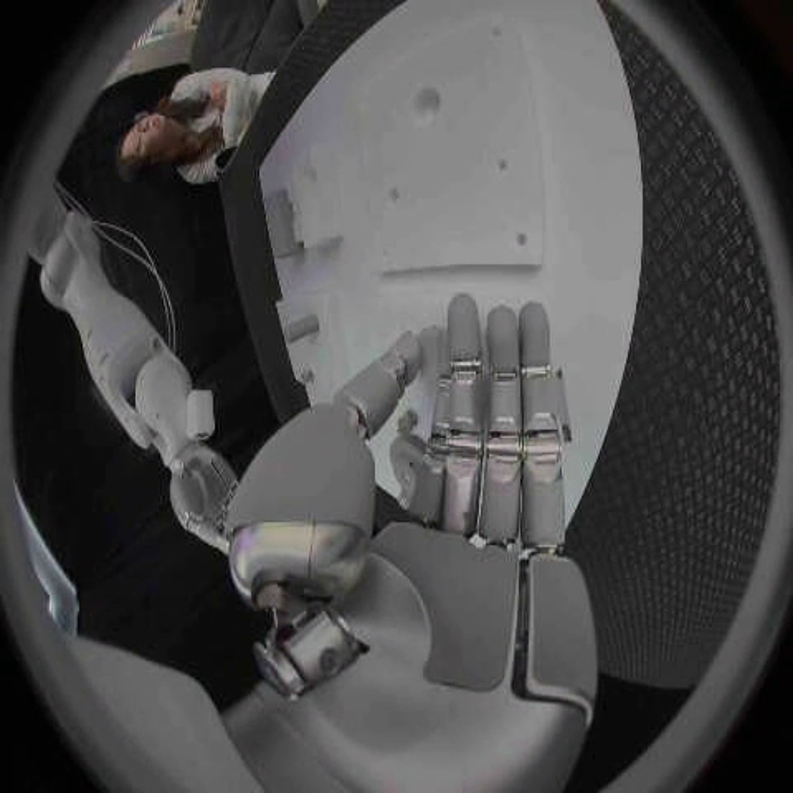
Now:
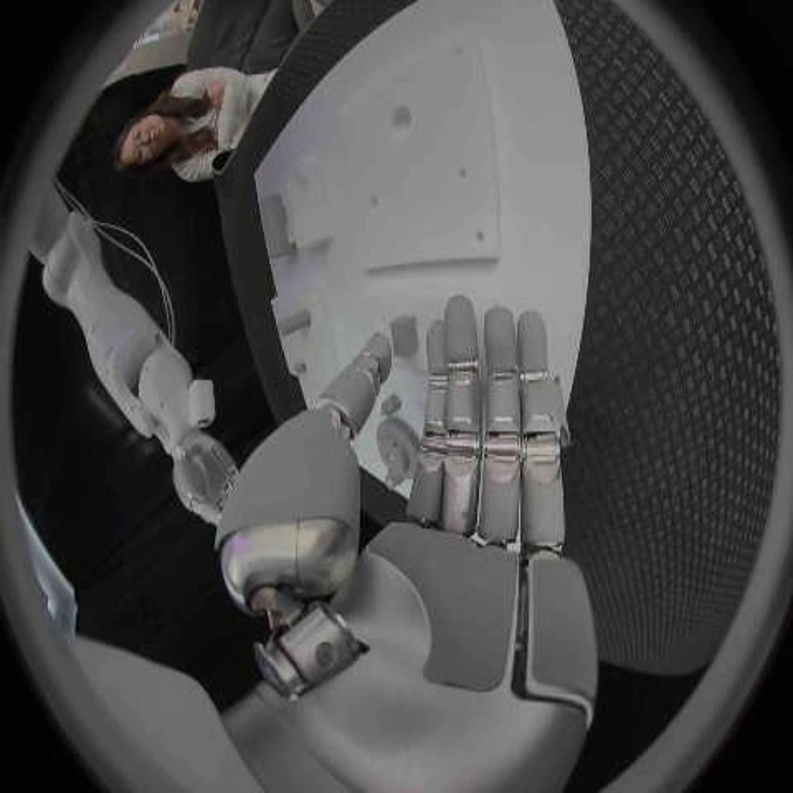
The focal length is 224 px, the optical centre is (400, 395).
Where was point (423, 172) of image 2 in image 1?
[454, 162]
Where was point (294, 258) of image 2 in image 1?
[302, 259]
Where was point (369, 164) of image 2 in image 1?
[388, 153]
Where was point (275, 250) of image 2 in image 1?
[280, 249]
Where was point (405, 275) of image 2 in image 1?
[429, 279]
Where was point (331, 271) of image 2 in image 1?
[342, 273]
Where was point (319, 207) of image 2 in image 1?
[330, 202]
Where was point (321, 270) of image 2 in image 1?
[331, 271]
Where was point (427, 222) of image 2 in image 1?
[458, 219]
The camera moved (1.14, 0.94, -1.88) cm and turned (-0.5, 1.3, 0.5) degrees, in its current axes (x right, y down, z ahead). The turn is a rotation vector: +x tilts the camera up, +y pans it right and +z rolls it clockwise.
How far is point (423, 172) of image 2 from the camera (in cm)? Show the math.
In image 1: (454, 162)
Lens distortion: too large to triangulate
Estimated depth ≈ 11.0 cm
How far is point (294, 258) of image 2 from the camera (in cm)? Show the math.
In image 1: (302, 259)
Lens distortion: too large to triangulate
Estimated depth ≈ 23.8 cm
